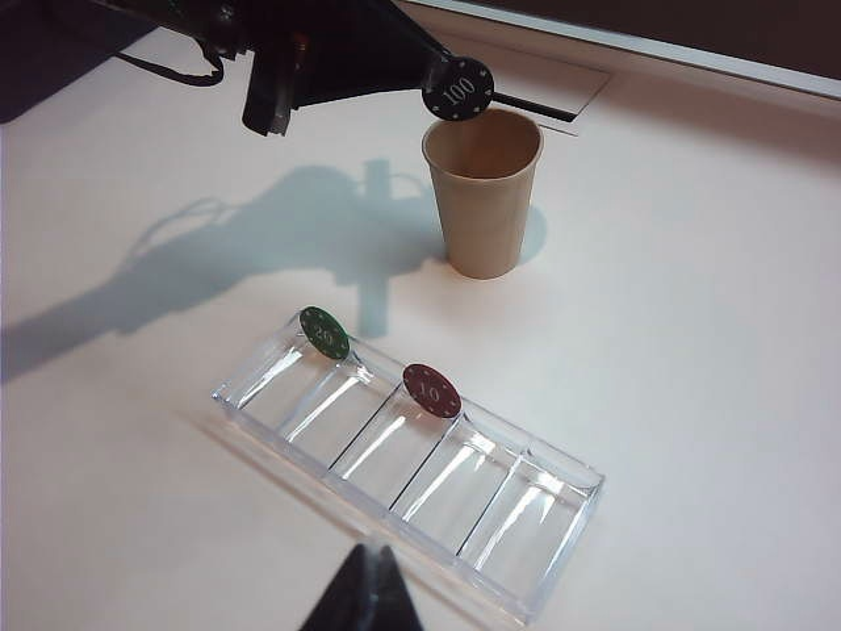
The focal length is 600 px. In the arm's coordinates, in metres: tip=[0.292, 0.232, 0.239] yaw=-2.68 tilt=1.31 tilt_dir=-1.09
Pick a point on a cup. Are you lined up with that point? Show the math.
Cup: pixel (484, 210)
Going straight down, the gripper lands: below the picture
Error right in the picture ≈ 0.028 m
Error up in the picture ≈ 0.253 m
Picture right, in the arm's axes = (cos(yaw), sin(yaw)) = (cos(-2.68), sin(-2.68)) = (-0.895, -0.445)
Picture up, in the arm's axes = (-sin(yaw), cos(yaw)) = (0.445, -0.895)
Move = error right · picture right + error up · picture up = 0.028 · (-0.895, -0.445) + 0.253 · (0.445, -0.895) = (0.088, -0.239) m
Goal = tip + move = (0.292, 0.232) + (0.088, -0.239) = (0.380, -0.007) m
Distance to move = √(0.088² + (-0.239)²) = 0.255 m
Lined up (within 0.02 m)? 0.255 ≥ 0.02, so no
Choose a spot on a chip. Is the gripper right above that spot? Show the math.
Chip: pixel (459, 88)
Going straight down, the gripper lands: below the picture
Error right in the picture ≈ 0.016 m
Error up in the picture ≈ 0.265 m
Picture right, in the arm's axes = (cos(yaw), sin(yaw)) = (cos(-2.68), sin(-2.68)) = (-0.895, -0.445)
Picture up, in the arm's axes = (-sin(yaw), cos(yaw)) = (0.445, -0.895)
Move = error right · picture right + error up · picture up = 0.016 · (-0.895, -0.445) + 0.265 · (0.445, -0.895) = (0.104, -0.244) m
Goal = tip + move = (0.292, 0.232) + (0.104, -0.244) = (0.396, -0.012) m
Distance to move = √(0.104² + (-0.244)²) = 0.265 m
Lined up (within 0.02 m)? 0.265 ≥ 0.02, so no
